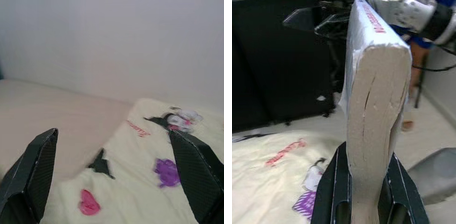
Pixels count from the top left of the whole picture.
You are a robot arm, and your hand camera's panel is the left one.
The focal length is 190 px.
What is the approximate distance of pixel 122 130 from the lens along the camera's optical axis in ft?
2.773

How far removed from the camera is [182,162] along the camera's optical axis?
10.0 cm

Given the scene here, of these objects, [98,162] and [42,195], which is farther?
[98,162]

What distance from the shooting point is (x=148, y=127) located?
0.872 m

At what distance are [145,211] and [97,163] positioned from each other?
22.7 cm

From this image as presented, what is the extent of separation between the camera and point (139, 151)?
0.752 m

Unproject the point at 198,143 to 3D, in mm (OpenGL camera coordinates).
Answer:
(40, -15, -89)

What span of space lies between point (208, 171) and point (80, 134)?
81.7cm

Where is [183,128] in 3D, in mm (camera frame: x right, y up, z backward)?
(330, -74, -897)

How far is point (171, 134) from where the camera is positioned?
11.6 cm

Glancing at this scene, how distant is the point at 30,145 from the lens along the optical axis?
0.085 metres

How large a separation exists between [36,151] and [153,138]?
0.772 metres

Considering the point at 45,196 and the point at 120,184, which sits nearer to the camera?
the point at 45,196

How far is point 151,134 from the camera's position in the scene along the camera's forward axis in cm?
83.4

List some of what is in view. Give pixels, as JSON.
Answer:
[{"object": "bed", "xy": [43, 121]}]

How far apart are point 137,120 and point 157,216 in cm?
48.1

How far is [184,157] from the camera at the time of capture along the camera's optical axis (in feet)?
0.319

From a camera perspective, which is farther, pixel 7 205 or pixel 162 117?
pixel 162 117
